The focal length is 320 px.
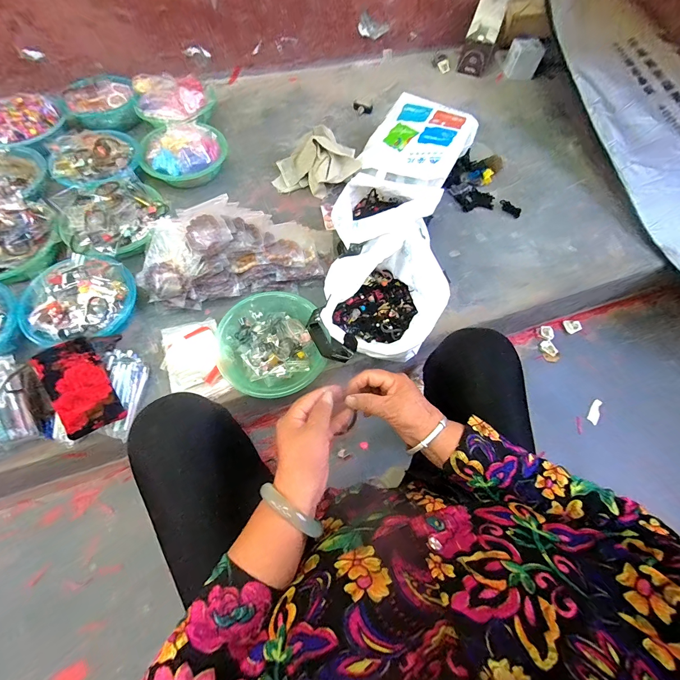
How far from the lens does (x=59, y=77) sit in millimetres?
1063

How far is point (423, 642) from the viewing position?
19.1 cm

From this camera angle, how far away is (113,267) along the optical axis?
2.368 feet

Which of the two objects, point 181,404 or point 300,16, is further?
point 300,16

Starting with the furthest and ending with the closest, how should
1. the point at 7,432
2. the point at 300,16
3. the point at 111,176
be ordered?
1. the point at 300,16
2. the point at 111,176
3. the point at 7,432

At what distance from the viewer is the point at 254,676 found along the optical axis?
8.48 inches

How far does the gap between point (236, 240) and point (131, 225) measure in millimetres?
285

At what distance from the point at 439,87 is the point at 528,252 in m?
0.974

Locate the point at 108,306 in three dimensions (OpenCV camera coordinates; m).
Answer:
(-0.491, -0.071, 0.685)

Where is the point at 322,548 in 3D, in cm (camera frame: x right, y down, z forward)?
(-1.7, 20.5, 31.7)

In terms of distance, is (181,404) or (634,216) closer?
(181,404)

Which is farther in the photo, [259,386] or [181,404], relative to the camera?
[259,386]

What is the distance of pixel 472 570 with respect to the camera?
0.226 meters

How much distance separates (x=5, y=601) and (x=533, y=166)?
181.9 cm

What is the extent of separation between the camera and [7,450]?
637 millimetres

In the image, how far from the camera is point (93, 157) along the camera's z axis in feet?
2.791

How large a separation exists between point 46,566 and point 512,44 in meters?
2.251

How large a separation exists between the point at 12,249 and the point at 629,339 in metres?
1.678

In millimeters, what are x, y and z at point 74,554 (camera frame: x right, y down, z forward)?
(-607, 490, 739)

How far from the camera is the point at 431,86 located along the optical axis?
4.620ft

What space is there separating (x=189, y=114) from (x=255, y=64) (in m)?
0.431

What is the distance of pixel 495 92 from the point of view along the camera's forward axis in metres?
1.331

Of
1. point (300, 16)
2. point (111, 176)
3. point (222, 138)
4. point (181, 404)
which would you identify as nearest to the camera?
point (181, 404)
